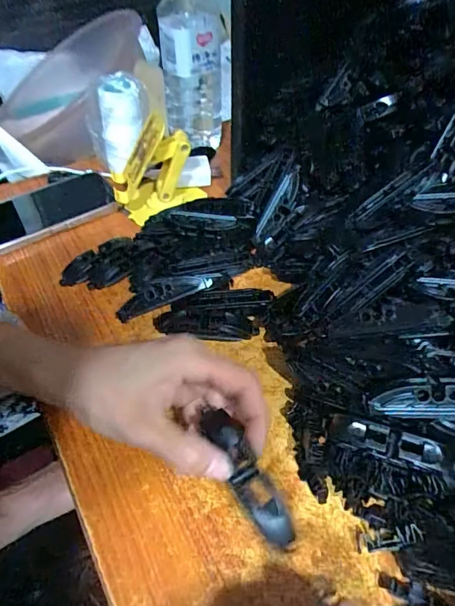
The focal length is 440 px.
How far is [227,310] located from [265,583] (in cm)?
18.7

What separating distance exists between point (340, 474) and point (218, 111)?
43.7 cm

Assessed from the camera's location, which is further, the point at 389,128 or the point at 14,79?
the point at 14,79

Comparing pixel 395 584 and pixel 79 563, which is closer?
pixel 395 584

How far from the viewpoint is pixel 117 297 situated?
1.298ft

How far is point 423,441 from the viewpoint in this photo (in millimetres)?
264

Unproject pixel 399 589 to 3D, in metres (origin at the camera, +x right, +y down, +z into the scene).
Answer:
(0.091, 0.152, 0.248)

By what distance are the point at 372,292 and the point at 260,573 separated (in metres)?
0.20

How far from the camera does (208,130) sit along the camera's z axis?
0.55m

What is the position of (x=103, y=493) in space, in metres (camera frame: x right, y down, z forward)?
(-0.078, 0.119, 0.279)

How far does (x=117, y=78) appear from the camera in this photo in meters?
0.45

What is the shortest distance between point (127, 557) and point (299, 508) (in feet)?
0.34

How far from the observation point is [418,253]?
33.1cm

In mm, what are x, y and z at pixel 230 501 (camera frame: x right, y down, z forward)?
(2, 121, 278)

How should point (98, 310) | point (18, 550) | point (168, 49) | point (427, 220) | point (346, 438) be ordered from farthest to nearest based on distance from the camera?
point (18, 550), point (168, 49), point (98, 310), point (427, 220), point (346, 438)

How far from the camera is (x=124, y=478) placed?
0.935ft

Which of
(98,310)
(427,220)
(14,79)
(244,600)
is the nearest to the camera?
(244,600)

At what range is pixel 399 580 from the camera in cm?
25.1

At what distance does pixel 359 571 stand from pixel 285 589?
4.2 centimetres

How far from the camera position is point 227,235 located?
0.42 m

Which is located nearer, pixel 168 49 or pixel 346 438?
pixel 346 438

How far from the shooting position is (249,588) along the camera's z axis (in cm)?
24.8

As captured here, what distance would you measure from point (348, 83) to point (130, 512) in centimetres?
42.6
